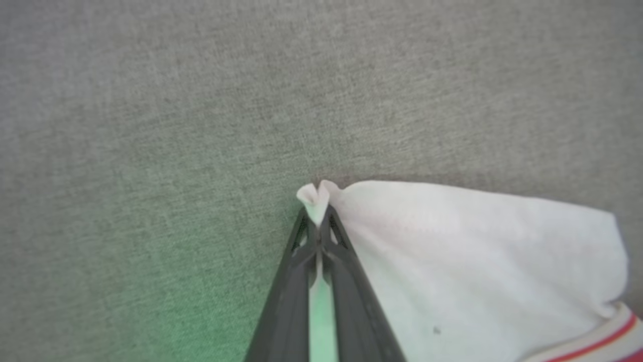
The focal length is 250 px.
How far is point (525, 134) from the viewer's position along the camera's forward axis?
115 mm

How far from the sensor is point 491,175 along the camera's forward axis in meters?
0.11

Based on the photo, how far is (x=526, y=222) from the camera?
0.10 metres

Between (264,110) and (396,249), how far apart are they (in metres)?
0.08

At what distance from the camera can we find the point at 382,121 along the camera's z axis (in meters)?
0.11

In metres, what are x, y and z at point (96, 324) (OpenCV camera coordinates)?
(-0.097, 0.066, 0.101)

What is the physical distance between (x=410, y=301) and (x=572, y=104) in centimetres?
12.4

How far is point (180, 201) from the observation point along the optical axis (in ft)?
0.34

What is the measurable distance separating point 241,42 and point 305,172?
61 millimetres

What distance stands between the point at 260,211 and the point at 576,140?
0.512ft

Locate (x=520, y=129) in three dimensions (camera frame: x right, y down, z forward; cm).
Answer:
(9.4, -2.0, 11.5)

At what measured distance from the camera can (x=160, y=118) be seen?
0.10 meters

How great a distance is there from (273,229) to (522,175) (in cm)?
11.9

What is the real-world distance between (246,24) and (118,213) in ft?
0.31

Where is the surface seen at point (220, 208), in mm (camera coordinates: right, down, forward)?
(-43, 16, 106)

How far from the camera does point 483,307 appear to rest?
0.10 meters

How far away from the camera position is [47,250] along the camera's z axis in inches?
3.85

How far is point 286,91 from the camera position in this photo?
10.7 cm
